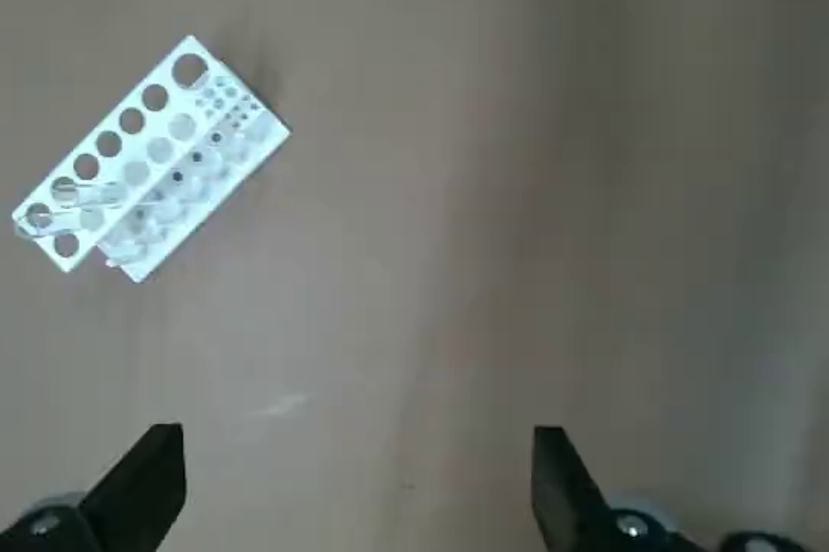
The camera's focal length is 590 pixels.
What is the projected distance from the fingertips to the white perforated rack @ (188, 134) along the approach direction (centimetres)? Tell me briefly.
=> The white perforated rack: 35.2 centimetres.
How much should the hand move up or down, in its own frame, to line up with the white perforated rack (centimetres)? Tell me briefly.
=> A correction of 9.8 centimetres up.
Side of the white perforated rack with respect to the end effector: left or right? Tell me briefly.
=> It's left for the white perforated rack.
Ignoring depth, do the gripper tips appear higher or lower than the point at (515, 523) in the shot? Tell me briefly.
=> In the shot, the gripper tips appear higher than the point at (515, 523).
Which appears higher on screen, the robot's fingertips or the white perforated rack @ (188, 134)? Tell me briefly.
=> The white perforated rack @ (188, 134) is higher in the photo.
